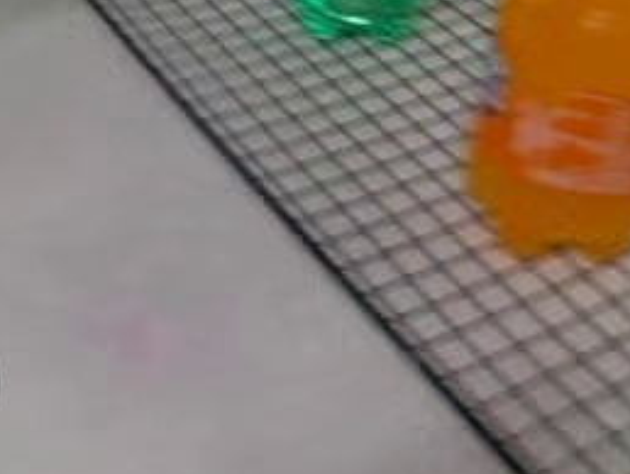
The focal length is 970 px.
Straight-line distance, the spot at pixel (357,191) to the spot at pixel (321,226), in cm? 2.2
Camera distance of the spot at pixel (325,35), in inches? 15.5
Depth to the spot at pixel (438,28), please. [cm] 40.7
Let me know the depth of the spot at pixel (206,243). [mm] 305
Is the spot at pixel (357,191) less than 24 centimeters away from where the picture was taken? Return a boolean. False
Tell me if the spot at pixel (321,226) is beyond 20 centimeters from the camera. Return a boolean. True
